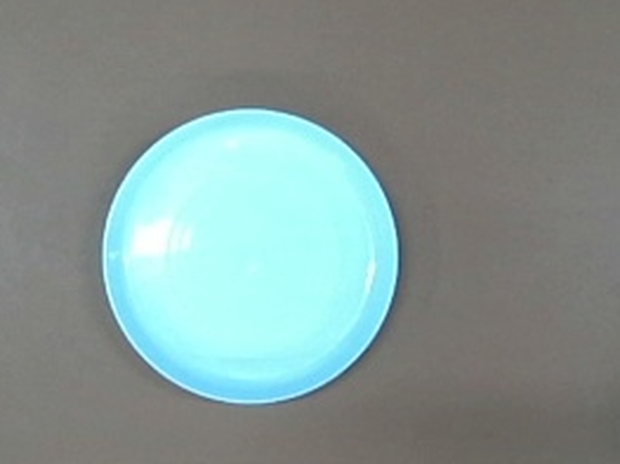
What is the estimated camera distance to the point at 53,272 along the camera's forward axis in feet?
1.924

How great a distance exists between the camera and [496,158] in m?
0.610

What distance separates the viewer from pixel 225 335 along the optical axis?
584 millimetres

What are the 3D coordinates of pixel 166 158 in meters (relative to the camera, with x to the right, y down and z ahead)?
(-0.091, -0.045, 0.585)

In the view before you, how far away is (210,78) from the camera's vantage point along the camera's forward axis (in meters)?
0.603

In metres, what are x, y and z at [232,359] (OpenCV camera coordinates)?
(-0.050, 0.082, 0.583)

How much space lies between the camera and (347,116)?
23.87 inches

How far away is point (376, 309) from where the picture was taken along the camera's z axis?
23.04 inches

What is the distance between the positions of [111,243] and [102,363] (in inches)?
3.07

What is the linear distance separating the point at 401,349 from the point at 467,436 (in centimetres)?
7.3

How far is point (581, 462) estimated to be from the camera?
1.956 feet

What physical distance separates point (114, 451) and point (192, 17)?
284 millimetres

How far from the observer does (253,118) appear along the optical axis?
0.588 meters

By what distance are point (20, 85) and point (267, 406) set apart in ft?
0.851

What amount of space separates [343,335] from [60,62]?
9.92 inches

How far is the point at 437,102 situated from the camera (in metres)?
0.610

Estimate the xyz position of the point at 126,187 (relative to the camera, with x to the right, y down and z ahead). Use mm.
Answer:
(-115, -27, 578)

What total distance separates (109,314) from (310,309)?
128 millimetres
